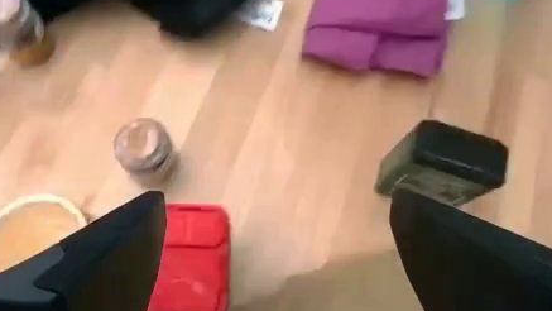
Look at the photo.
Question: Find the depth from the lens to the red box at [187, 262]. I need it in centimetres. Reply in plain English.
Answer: The camera sees the red box at [187, 262] at a depth of 23.1 centimetres.

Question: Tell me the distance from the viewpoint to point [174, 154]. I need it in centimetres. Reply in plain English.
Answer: From where the picture was taken, point [174, 154] is about 33.0 centimetres away.

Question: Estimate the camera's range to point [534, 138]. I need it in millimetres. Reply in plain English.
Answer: From where the picture was taken, point [534, 138] is about 372 millimetres away.

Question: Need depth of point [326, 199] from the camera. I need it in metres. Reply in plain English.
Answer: Point [326, 199] has a depth from the camera of 0.337 metres.

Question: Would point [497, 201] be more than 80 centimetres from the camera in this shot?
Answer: No

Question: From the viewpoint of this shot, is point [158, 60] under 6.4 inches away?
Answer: No

